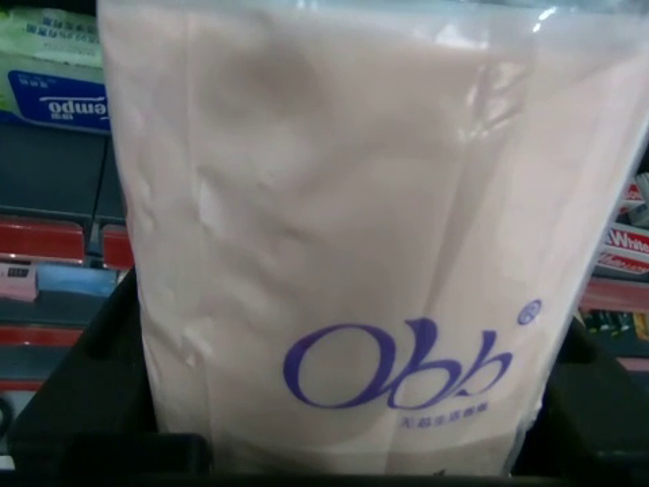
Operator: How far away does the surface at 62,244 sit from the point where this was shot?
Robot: 34.7 cm
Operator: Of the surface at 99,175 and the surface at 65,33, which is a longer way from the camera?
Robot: The surface at 99,175
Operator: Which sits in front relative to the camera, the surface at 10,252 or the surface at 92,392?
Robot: The surface at 92,392
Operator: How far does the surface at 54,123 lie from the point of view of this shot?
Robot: 35.0 cm
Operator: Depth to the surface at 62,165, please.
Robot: 35.6 cm
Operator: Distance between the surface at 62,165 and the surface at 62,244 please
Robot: 6.7 cm
